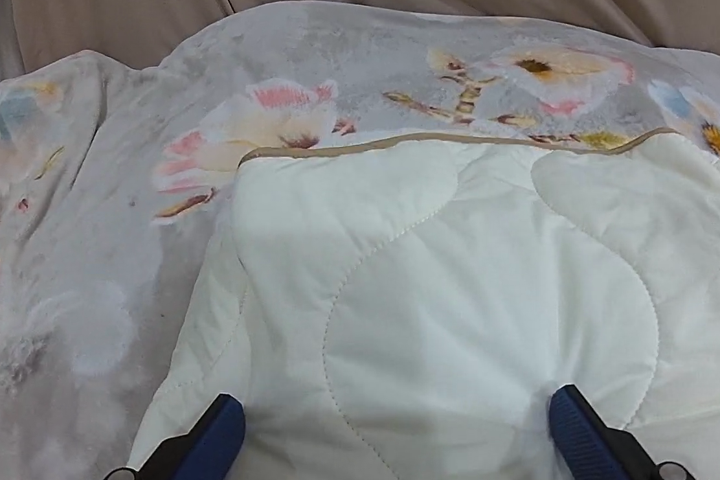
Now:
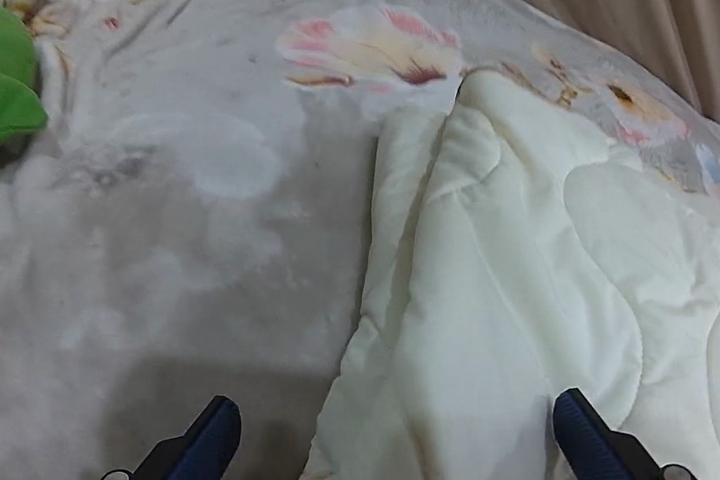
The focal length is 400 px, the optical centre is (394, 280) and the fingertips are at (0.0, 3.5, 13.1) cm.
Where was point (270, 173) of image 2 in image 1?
[124, 339]
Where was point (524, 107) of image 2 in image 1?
[269, 199]
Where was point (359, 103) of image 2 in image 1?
[215, 218]
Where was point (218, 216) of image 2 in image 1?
[85, 397]
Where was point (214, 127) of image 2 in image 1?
[92, 299]
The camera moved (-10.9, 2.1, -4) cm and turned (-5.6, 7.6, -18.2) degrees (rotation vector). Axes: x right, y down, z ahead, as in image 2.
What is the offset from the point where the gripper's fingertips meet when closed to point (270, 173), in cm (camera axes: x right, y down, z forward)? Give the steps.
In image 1: (124, 339)
Lens distortion: too large to triangulate
Estimated depth ≈ 20.7 cm
Right of the camera ≈ -6.8 cm
Down from the camera ≈ -5.9 cm
Offset = (right, down, depth) - fingertips = (-6.8, -5.9, 20.7) - (0.0, 3.5, 13.1) = (-6.8, -9.4, 7.6) cm
Would closing now pinch that exact spot? no
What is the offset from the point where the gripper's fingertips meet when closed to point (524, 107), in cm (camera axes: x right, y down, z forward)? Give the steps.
In image 1: (269, 199)
Lens distortion: noticeable, but triangulation still works here
Without the rotation = (269, 199) rotated by (5.6, -7.6, 18.2) degrees = (245, 106)
Shift in x = 245 - 524 = -279 px
Pixels from centre = 245 - 394 = -149 px
Depth = (focal length × move right - pixels from centre × move ahead) / shift = (400 × (-10.9) - (-149) × (-4)) / (-279) = (-4360 - 596) / (-279) = -4956 / (-279) = 17.8 cm
Right of the camera ≈ 6.5 cm
Down from the camera ≈ -8.6 cm
Offset = (right, down, depth) - fingertips = (6.5, -8.6, 17.8) - (0.0, 3.5, 13.1) = (6.5, -12.1, 4.7) cm
Would closing now pinch that exact spot? no
